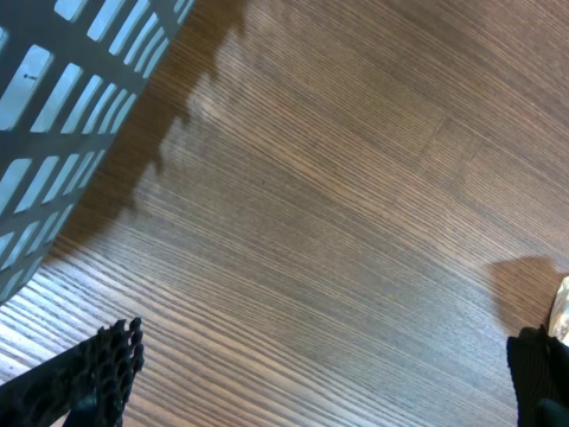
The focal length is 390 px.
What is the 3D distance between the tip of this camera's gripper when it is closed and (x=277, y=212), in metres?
0.200

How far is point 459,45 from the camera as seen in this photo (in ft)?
0.930

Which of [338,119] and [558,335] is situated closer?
[338,119]

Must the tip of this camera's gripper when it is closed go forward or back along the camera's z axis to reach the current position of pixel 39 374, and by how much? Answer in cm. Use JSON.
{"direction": "back", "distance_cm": 2.1}

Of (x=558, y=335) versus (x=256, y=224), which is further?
(x=558, y=335)

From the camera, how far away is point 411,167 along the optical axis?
0.294 m

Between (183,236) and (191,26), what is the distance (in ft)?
0.481

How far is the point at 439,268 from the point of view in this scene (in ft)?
1.007

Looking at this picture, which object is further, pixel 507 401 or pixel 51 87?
pixel 507 401

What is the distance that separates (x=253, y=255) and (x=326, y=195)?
0.236 feet

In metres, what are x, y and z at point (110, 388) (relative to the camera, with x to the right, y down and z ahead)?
(-0.039, 0.039, 0.090)

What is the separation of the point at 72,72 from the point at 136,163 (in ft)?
0.485

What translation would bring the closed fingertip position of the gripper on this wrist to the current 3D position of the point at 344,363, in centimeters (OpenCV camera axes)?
(4.1, 8.9, 21.8)

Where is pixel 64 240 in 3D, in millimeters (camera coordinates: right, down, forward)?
(-153, 19, 284)

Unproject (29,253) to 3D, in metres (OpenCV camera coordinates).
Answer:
(-0.141, 0.022, 0.227)

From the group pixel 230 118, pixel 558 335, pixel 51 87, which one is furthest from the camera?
pixel 558 335

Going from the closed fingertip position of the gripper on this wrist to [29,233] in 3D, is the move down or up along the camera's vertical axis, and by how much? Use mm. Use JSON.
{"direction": "up", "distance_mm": 24}

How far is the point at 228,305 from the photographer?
0.981 feet

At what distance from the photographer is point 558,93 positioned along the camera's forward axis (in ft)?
0.963

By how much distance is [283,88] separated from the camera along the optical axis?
11.01 inches

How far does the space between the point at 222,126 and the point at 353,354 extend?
0.207 metres

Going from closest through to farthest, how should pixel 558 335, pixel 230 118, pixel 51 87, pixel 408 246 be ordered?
pixel 51 87, pixel 230 118, pixel 408 246, pixel 558 335

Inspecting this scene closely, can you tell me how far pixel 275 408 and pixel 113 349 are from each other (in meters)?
0.258

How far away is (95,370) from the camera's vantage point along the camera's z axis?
0.085 m

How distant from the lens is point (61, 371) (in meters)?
0.075

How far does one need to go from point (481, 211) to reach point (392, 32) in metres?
0.158

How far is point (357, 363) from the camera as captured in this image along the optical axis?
0.313m
